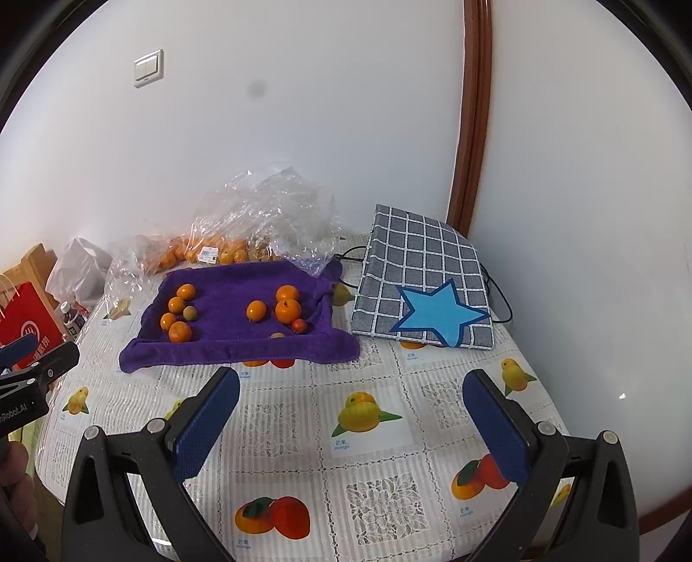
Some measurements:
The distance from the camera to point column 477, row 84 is 44.9 centimeters.
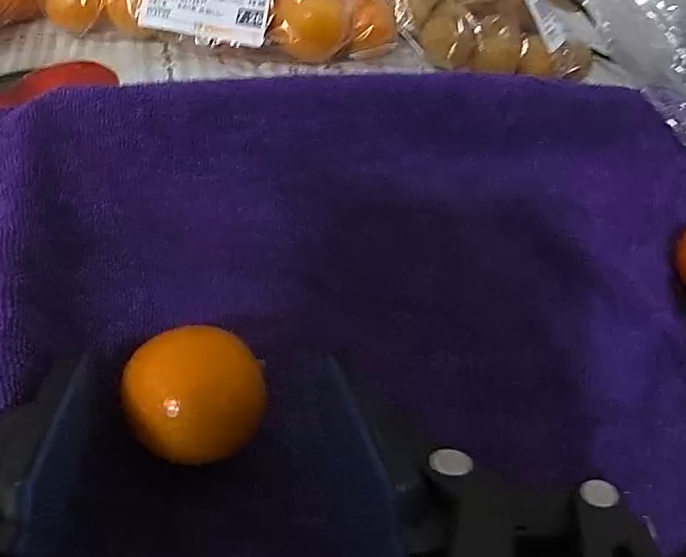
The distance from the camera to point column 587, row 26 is 22.8 centimeters.
